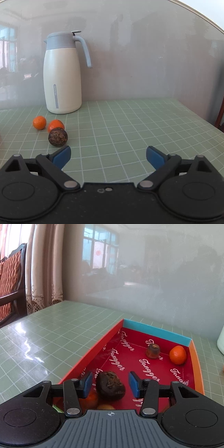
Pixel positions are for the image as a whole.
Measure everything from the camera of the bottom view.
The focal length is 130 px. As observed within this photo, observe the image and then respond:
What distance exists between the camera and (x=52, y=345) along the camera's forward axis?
273mm

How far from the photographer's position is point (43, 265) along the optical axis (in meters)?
0.50

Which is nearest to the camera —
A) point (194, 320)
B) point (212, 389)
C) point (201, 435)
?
point (201, 435)

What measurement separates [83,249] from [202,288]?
0.53m

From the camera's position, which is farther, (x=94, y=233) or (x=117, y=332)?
(x=94, y=233)

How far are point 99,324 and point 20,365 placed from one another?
25.3 centimetres

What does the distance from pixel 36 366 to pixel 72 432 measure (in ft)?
0.70

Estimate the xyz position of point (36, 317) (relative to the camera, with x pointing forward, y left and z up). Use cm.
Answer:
(39.9, 26.7, 6.8)

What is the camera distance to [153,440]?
38mm

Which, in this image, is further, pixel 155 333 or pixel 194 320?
pixel 194 320

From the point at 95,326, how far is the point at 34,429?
0.34m

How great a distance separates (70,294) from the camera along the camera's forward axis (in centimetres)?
63.4

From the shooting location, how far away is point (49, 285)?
57.8 cm

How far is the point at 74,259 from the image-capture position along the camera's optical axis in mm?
537

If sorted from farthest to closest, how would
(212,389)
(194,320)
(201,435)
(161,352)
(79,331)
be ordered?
(194,320) → (79,331) → (161,352) → (212,389) → (201,435)

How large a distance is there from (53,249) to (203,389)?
724 millimetres

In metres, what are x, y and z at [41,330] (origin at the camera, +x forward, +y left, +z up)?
(0.329, 0.201, 0.019)

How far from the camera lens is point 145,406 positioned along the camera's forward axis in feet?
0.21

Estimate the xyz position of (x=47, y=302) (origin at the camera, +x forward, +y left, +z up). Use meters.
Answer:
(0.607, 0.337, 0.179)

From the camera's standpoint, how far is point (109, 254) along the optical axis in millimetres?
461

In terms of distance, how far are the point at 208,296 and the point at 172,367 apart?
0.33 metres

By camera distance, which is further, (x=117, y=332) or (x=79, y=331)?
(x=79, y=331)

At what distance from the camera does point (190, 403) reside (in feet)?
0.19
